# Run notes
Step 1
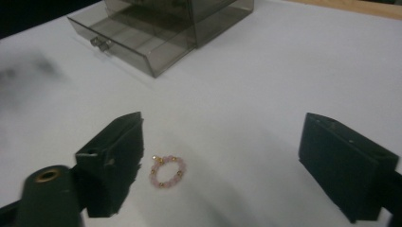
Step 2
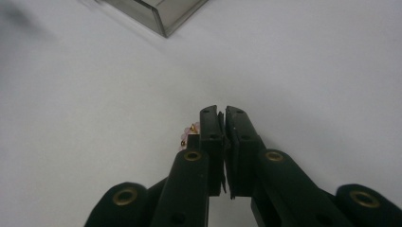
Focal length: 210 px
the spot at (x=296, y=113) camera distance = 5.8 inches.
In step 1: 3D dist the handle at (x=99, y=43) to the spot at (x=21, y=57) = 6.0 inches.
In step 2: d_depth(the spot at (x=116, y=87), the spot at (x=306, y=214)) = 4.9 inches.
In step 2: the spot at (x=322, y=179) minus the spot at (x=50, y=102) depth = -1.7 inches.
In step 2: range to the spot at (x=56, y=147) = 5.9 inches.
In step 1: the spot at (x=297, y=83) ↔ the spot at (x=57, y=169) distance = 8.2 inches.
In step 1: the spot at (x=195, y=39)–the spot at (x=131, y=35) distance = 4.9 inches.
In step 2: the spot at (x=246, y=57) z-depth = 6.8 inches.
